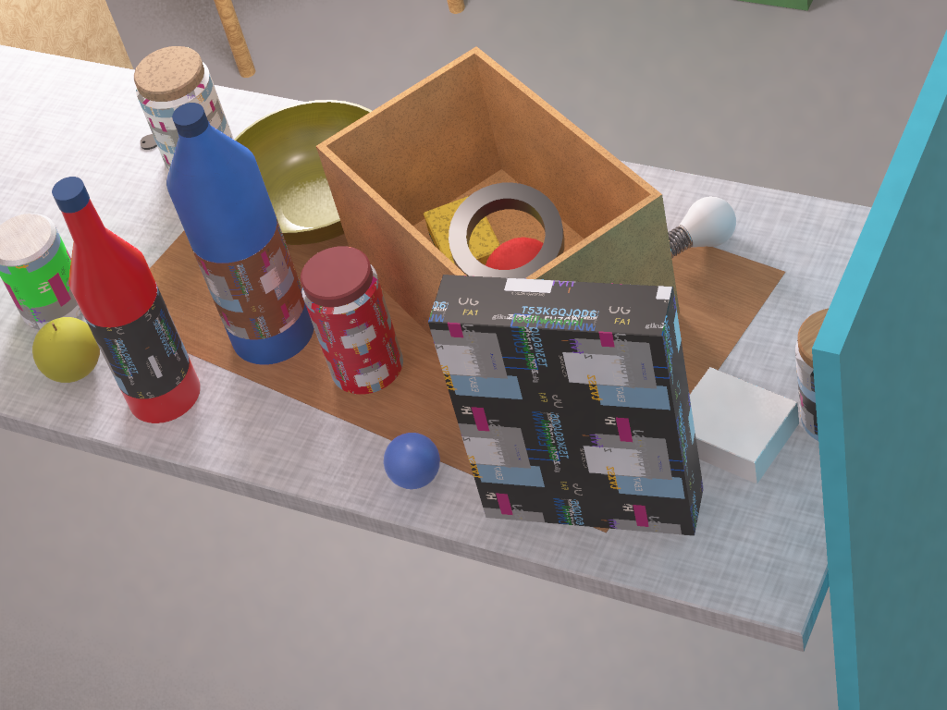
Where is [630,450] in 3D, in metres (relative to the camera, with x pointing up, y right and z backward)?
(-0.083, 0.136, -1.725)

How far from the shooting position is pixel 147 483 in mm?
2893

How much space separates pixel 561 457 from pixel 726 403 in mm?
192

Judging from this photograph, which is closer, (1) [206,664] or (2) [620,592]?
(2) [620,592]

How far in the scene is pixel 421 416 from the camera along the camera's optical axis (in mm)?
1953

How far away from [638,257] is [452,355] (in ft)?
0.946

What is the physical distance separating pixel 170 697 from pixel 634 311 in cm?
126.4

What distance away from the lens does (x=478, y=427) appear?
5.737ft

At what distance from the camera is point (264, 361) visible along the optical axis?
2.029 metres

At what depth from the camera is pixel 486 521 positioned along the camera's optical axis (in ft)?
6.095

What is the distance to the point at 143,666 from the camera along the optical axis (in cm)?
268.9

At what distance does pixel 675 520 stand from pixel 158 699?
109.4 centimetres

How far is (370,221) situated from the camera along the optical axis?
1.967m

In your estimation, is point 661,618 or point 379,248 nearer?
point 379,248

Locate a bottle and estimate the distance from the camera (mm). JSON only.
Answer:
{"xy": [237, 240], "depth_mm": 1896}

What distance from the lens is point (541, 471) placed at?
1.779 m

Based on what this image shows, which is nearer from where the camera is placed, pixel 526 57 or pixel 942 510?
pixel 942 510

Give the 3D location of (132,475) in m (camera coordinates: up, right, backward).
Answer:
(-0.177, -0.498, -2.908)
